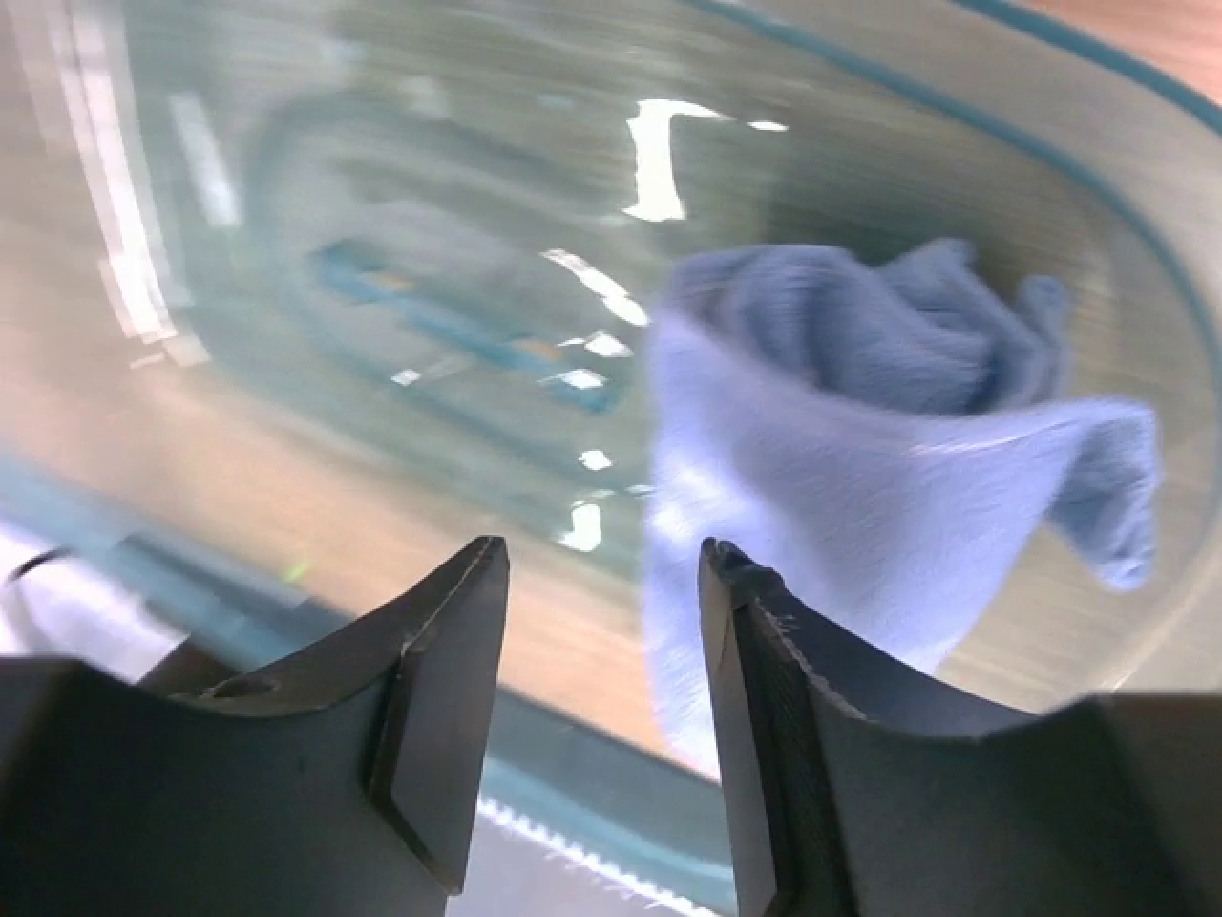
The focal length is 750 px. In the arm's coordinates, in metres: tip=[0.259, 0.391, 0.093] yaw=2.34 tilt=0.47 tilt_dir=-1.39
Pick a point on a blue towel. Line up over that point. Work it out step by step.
Blue towel: pixel (863, 421)
Where the gripper would land: (649, 471)
Offset right in the picture ~ 0.043 m
Offset up in the picture ~ 0.035 m
Picture right, in the arm's axes = (cos(yaw), sin(yaw)) = (cos(2.34), sin(2.34)) = (-0.696, 0.718)
Picture up, in the arm's axes = (-sin(yaw), cos(yaw)) = (-0.718, -0.696)
Move = offset right * picture right + offset up * picture up = 0.043 * (-0.696, 0.718) + 0.035 * (-0.718, -0.696) = (-0.055, 0.007) m
Target = tip + move = (0.259, 0.391) + (-0.055, 0.007) = (0.204, 0.398) m
Distance to move = sqrt((-0.055)**2 + 0.007**2) = 0.055 m
Lined up already (within 0.02 m)? 0.055 >= 0.02, so no
